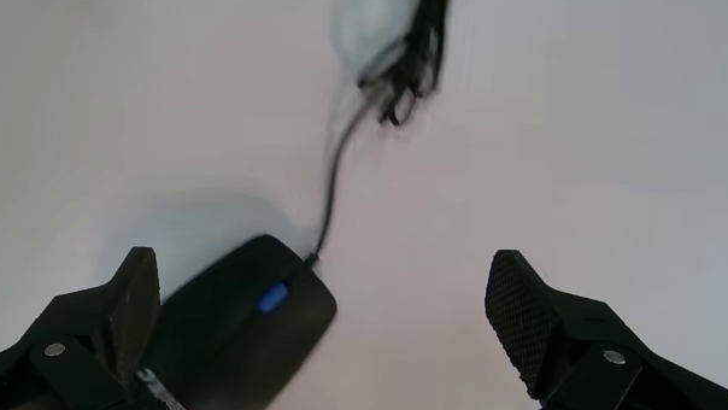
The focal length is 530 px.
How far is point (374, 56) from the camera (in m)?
0.272
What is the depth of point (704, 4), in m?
0.312
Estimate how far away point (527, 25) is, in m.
0.291
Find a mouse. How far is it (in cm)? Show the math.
Position in the image: (247, 317)
Opposite edges: (180, 288), (281, 389)
Span in pixels = sqrt((281 - 180)^2 + (389 - 288)^2) = 143 px
Real span: about 5.8 cm
Depth = focal length * real span / span in pixels = 530 * 5.8 / 143 = 21.5 cm
